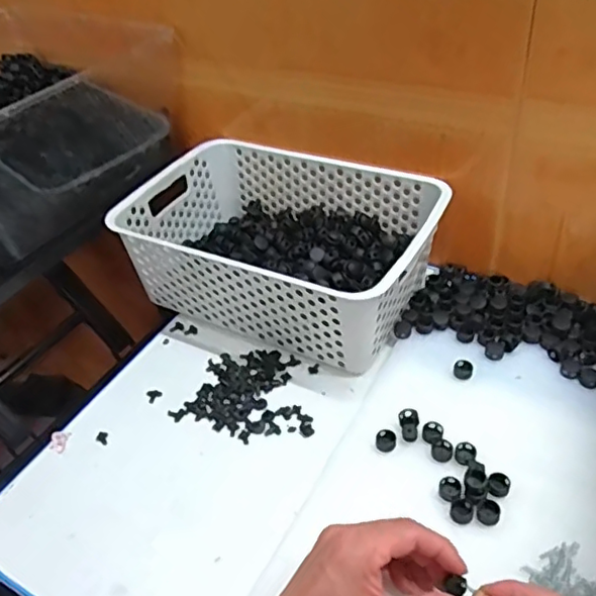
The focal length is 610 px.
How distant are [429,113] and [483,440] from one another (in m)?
0.33

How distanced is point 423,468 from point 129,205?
39.7 cm

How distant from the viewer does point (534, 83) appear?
0.54 meters

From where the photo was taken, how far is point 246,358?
0.62 meters

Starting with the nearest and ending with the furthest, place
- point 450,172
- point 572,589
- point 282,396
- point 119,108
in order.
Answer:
1. point 572,589
2. point 282,396
3. point 450,172
4. point 119,108

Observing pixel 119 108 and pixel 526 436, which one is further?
pixel 119 108

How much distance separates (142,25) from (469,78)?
0.38 meters

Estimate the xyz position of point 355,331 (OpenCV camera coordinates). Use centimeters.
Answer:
(5.1, 3.0, 54.8)

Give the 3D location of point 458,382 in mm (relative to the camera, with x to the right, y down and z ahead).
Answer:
(146, 77, 559)

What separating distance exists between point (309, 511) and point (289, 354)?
0.17 m

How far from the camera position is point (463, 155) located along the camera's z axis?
63.2cm

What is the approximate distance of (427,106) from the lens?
62.9cm

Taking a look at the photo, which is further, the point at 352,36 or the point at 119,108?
the point at 119,108

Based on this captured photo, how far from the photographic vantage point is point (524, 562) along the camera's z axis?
17.03 inches

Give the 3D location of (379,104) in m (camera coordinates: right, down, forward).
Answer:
(0.089, -0.212, 0.673)

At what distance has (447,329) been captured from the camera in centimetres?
60.4

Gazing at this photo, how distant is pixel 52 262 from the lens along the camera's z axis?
0.63 metres

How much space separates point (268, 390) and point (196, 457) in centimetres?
9.0

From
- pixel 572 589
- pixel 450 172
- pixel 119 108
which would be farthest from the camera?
pixel 119 108

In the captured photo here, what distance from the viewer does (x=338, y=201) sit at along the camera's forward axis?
2.316 feet

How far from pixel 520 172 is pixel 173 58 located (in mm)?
402

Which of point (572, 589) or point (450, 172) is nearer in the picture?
point (572, 589)

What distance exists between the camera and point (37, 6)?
77.1 centimetres
